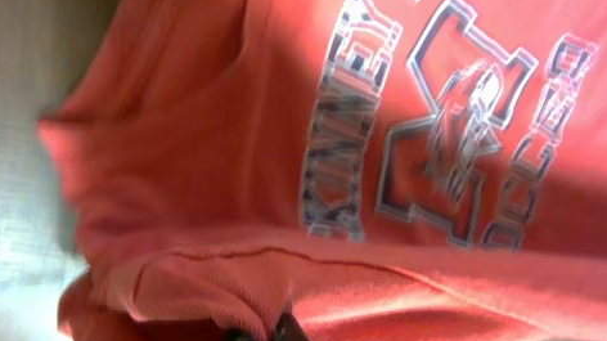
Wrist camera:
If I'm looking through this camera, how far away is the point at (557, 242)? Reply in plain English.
Its depth is about 0.365 m.
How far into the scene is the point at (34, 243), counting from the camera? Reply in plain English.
It's roughly 0.186 m from the lens.
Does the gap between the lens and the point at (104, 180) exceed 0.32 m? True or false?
False
